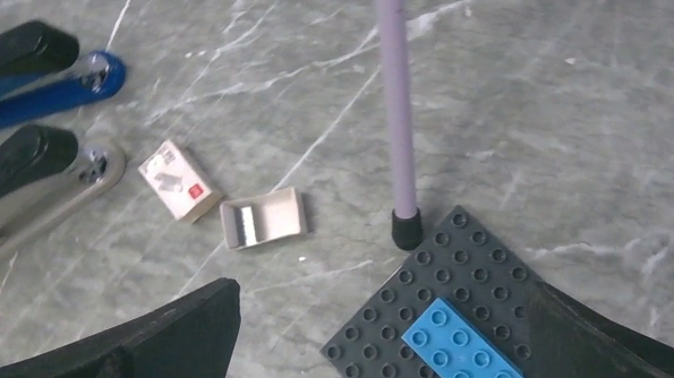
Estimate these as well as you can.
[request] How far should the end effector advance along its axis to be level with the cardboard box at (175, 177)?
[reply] Roughly 15.7 centimetres ahead of the tips.
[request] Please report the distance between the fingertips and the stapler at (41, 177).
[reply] I estimate 28.5 centimetres.
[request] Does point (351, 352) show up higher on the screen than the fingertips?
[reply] No.
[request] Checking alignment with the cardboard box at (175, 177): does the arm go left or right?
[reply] The cardboard box at (175, 177)? left.
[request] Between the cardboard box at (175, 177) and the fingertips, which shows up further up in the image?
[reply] In the image, the cardboard box at (175, 177) appears further up.
